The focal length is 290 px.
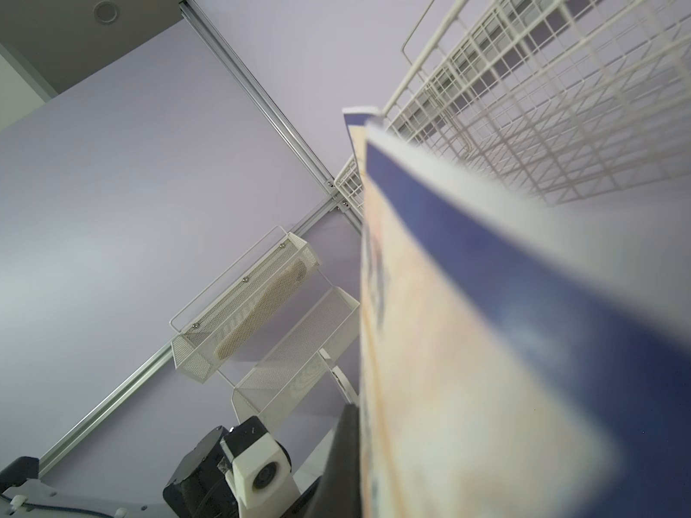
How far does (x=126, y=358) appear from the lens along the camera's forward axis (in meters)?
0.66

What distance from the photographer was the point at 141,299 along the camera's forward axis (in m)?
0.67

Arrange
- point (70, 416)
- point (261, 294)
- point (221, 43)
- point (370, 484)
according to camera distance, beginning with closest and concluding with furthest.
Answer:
1. point (370, 484)
2. point (261, 294)
3. point (70, 416)
4. point (221, 43)

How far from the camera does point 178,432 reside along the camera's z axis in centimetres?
68.0

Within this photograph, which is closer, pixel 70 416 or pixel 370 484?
pixel 370 484

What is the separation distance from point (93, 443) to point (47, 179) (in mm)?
524

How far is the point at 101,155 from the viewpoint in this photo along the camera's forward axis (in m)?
0.66

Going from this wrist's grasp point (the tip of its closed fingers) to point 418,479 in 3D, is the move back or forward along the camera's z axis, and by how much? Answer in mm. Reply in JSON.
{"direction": "back", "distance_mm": 49}

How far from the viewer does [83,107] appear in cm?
65.7

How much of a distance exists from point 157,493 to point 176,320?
0.35 m

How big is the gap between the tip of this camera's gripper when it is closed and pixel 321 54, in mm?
527

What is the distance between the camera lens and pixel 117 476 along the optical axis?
0.65 metres

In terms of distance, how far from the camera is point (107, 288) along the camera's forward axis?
2.154 feet

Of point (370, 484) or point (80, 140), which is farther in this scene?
point (80, 140)

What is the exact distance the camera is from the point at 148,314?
673 mm

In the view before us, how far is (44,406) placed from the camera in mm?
623

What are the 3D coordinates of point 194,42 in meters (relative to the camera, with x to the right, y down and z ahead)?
(-0.364, -0.491, 0.715)

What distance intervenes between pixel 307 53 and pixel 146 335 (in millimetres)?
640

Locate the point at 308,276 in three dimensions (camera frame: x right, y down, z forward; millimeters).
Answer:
(-81, 34, 649)

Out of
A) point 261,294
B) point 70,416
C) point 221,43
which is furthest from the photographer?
point 221,43

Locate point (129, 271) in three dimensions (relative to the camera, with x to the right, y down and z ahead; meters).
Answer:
(-0.476, 0.025, 0.668)

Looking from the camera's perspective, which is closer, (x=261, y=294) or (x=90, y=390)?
(x=261, y=294)

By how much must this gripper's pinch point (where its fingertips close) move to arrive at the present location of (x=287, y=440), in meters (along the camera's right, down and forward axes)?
(-0.148, 0.374, 0.647)

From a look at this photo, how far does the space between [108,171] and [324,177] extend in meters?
0.48

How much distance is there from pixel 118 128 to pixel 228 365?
1.831 feet

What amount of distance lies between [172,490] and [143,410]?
0.48 metres

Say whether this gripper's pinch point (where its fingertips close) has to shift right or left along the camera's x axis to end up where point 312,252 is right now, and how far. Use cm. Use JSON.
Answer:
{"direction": "left", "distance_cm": 7.4}
